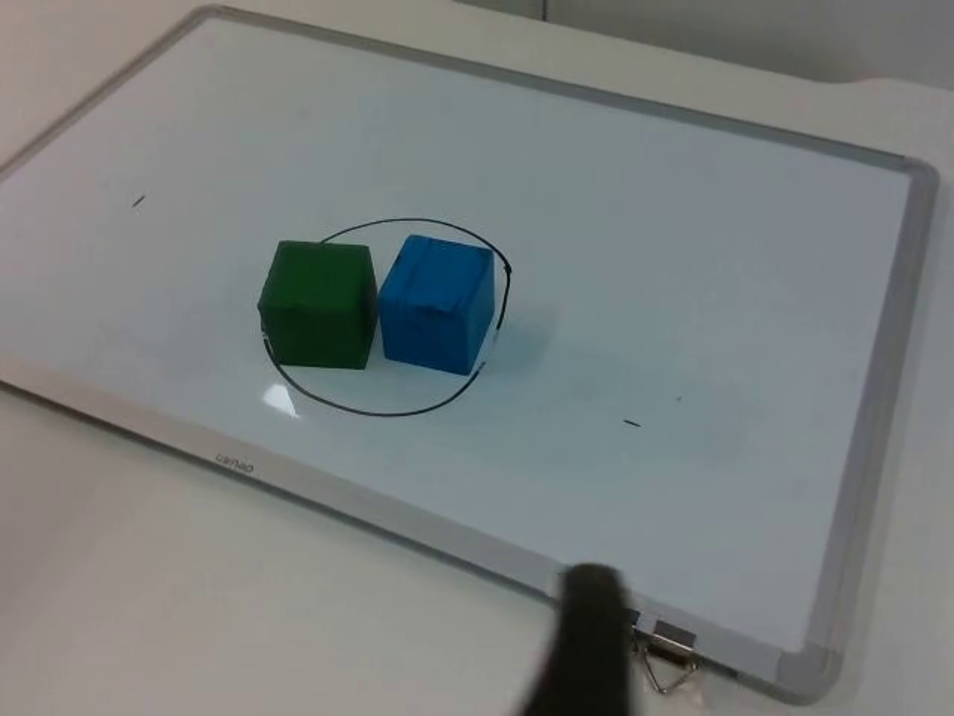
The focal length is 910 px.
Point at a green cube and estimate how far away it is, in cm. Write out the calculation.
Pixel: (319, 294)
Edge pixels: (314, 366), (321, 243)
Span in the image = √((321 - 314)² + (366 - 243)²) = 123 px
Actual span ≈ 6.7 cm
Depth = focal length × actual span / span in the image = 910 × 6.7 / 123 = 49.6 cm
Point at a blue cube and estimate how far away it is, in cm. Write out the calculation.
Pixel: (436, 299)
Edge pixels: (423, 366), (450, 242)
Span in the image = √((450 - 423)² + (366 - 242)²) = 127 px
Actual span ≈ 6.9 cm
Depth = focal length × actual span / span in the image = 910 × 6.9 / 127 = 49.4 cm
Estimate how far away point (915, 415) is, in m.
0.478
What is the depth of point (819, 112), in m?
0.657
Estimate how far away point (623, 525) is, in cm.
43.5
